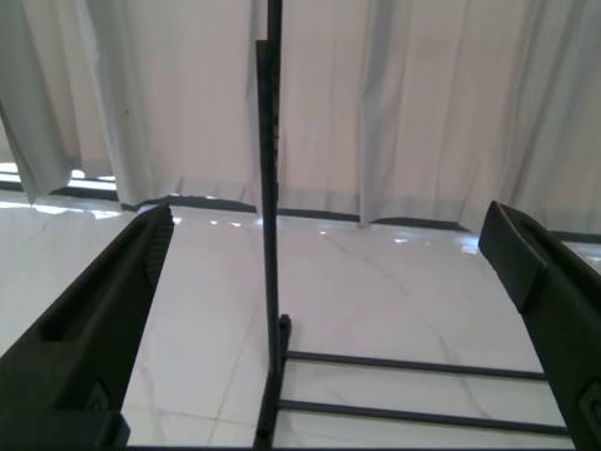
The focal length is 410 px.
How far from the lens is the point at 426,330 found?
1.120 meters

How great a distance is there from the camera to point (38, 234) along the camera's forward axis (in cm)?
146.7

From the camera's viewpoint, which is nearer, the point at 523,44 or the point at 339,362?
the point at 339,362

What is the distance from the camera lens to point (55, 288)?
1.206 metres

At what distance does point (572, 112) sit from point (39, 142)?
6.152 feet

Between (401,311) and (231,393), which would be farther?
(401,311)

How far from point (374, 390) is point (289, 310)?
0.339m

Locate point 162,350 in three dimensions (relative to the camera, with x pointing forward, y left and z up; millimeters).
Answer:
(1019, 351, -317)

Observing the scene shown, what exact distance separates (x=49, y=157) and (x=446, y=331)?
5.114ft

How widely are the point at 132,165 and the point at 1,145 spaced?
2.109ft

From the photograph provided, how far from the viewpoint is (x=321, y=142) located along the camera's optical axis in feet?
4.987

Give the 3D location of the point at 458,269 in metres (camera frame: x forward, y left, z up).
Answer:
(1.366, -0.533, -0.151)

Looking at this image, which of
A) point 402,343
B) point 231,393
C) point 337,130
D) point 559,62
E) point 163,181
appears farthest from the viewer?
point 163,181

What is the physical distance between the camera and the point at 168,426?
33.07 inches

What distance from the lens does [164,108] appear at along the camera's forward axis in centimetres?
151.8

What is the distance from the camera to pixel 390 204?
1578mm

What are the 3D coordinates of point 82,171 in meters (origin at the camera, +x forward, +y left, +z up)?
(1.682, 0.918, 0.228)

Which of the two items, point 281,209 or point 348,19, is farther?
point 281,209

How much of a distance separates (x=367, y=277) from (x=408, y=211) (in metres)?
0.400

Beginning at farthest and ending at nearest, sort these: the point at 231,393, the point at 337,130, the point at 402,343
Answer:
the point at 337,130
the point at 402,343
the point at 231,393

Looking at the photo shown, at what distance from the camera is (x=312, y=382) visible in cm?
95.1

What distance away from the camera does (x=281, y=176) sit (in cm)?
160.1

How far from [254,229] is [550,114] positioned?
1.049 metres
